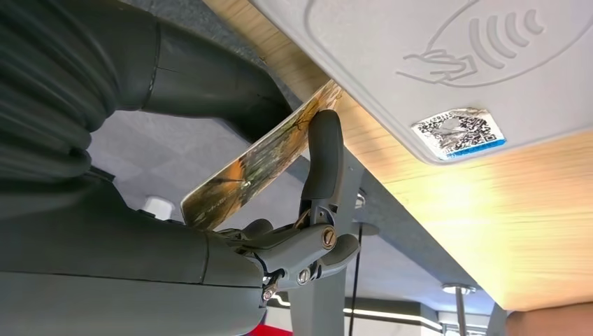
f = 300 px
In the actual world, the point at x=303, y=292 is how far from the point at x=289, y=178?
About 0.87 metres, straight-line.
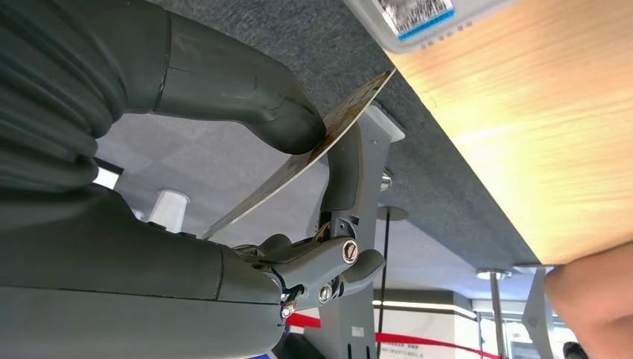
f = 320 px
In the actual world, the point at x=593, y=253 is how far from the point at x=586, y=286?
About 0.06 metres, straight-line.
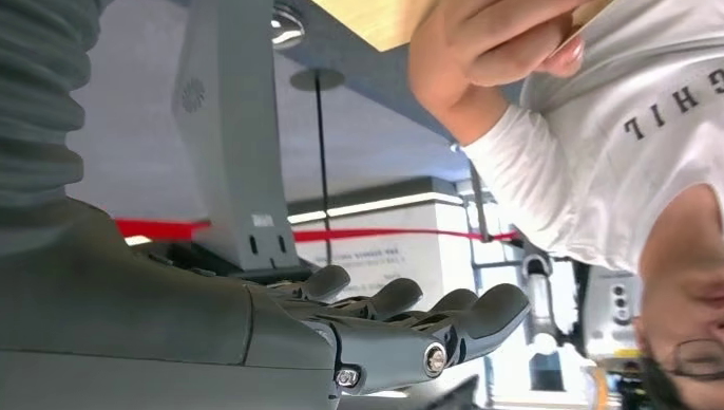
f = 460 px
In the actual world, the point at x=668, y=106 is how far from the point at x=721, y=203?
About 0.15 metres, straight-line.
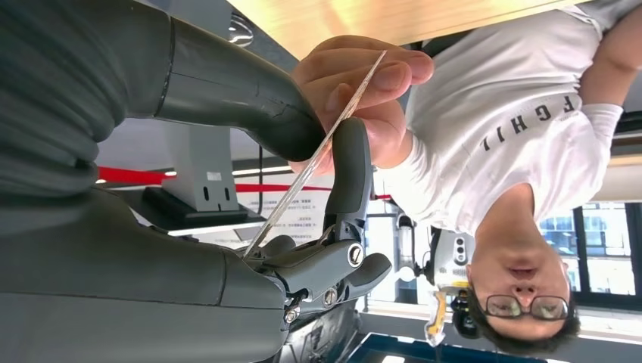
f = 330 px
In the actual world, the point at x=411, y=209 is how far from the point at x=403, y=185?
About 0.07 metres, straight-line.
